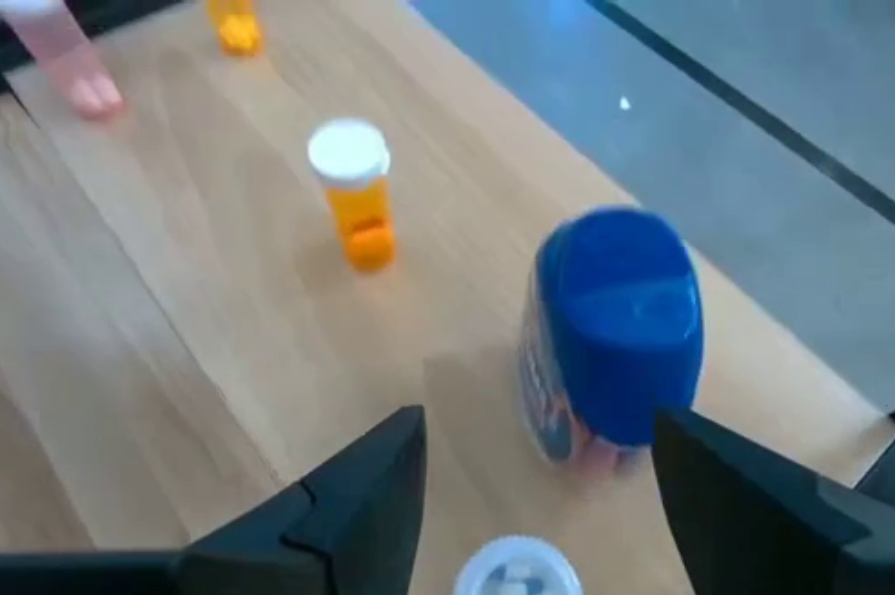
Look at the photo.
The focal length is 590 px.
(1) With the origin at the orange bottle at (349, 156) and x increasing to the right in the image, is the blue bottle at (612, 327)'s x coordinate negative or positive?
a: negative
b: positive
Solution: b: positive
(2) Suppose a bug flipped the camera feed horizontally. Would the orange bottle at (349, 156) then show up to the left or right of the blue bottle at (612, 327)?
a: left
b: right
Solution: b: right
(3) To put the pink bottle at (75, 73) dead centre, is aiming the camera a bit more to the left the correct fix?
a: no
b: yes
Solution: b: yes
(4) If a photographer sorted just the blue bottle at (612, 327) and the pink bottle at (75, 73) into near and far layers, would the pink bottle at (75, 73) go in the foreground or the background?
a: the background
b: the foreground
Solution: a: the background
